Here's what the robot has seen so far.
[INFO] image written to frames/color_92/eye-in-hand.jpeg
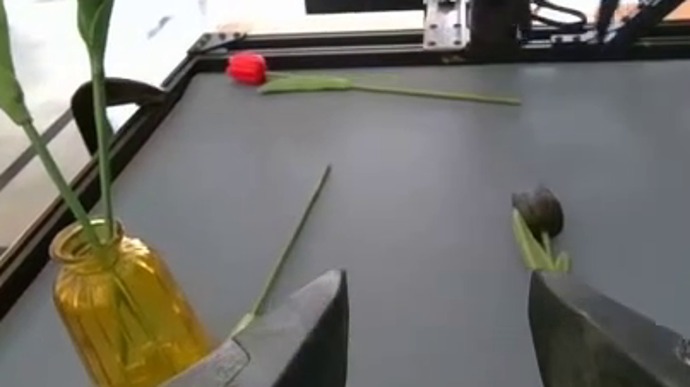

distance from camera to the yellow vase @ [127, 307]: 292 millimetres
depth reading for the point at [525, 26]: 621 millimetres
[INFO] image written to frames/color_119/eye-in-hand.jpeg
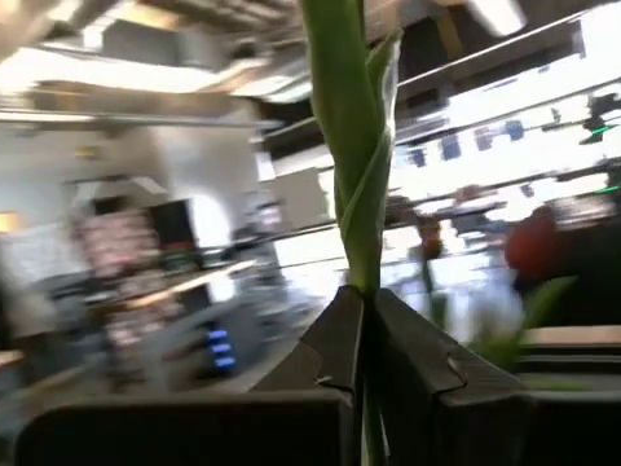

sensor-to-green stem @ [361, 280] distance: 104 millimetres
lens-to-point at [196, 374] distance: 3451 millimetres
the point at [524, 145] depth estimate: 3886 millimetres
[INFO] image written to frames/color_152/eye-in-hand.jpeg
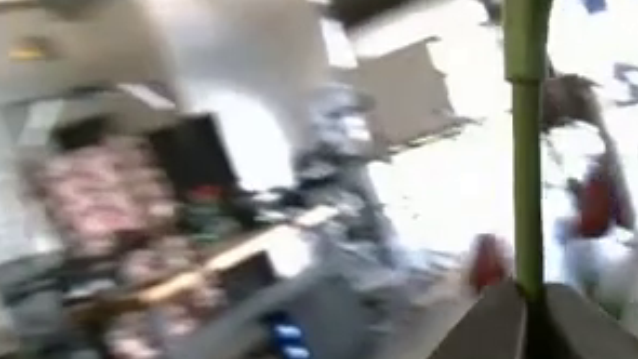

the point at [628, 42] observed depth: 4005 millimetres
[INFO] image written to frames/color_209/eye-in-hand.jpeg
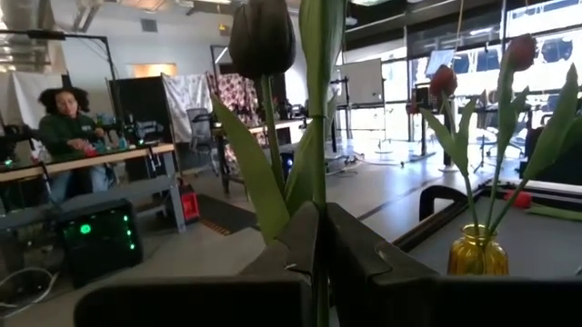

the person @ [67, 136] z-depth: 2311 millimetres
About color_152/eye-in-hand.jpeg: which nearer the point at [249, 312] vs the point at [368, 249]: the point at [249, 312]
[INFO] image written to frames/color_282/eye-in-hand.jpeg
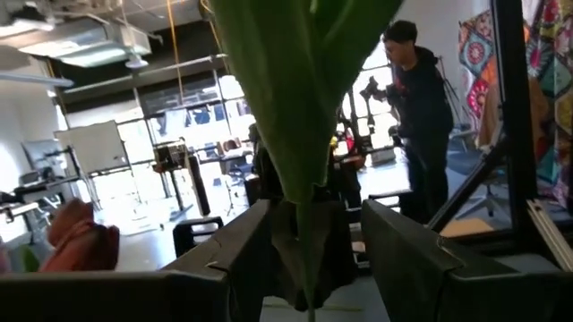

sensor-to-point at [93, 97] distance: 4233 millimetres
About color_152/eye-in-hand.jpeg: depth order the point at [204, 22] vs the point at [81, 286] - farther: the point at [204, 22]
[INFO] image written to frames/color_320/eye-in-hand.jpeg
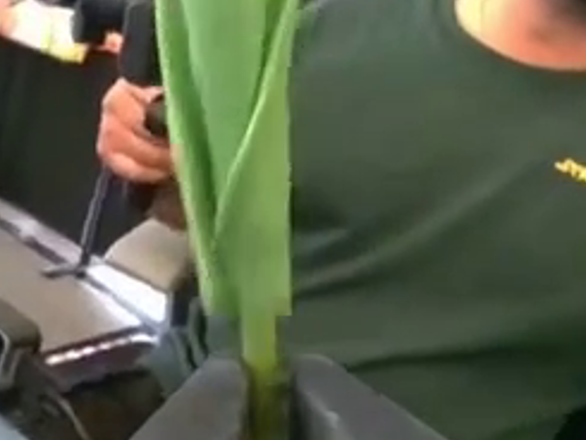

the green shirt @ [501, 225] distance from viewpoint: 559 millimetres
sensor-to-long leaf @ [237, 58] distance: 100 millimetres
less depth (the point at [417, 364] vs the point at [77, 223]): the point at [417, 364]
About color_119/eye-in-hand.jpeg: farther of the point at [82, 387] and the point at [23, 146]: the point at [23, 146]
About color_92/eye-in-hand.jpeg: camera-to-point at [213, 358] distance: 71 millimetres
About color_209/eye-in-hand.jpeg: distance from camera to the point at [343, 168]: 4140 millimetres
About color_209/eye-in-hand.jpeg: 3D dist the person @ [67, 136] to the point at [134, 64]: 2252 millimetres
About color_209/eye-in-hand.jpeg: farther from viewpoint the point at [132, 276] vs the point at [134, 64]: the point at [134, 64]
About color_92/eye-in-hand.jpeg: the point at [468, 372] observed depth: 320 millimetres
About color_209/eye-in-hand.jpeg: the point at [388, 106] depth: 4650 millimetres
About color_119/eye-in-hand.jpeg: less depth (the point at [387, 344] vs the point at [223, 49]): the point at [387, 344]
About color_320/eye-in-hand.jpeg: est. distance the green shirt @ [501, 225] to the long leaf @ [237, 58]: 483 millimetres
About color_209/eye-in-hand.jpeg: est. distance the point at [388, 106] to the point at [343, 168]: 1363 millimetres
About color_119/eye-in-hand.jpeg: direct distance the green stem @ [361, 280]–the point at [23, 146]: 4834 millimetres
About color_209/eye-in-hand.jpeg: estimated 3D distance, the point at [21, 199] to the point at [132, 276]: 1077 millimetres
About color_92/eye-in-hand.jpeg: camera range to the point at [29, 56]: 3036 millimetres
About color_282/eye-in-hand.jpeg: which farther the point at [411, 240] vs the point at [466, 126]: the point at [466, 126]
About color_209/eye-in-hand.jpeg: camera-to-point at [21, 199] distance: 2223 millimetres
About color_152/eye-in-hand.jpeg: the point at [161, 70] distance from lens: 4506 millimetres
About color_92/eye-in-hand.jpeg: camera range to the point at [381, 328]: 355 millimetres
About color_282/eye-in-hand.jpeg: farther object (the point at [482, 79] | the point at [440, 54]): the point at [440, 54]
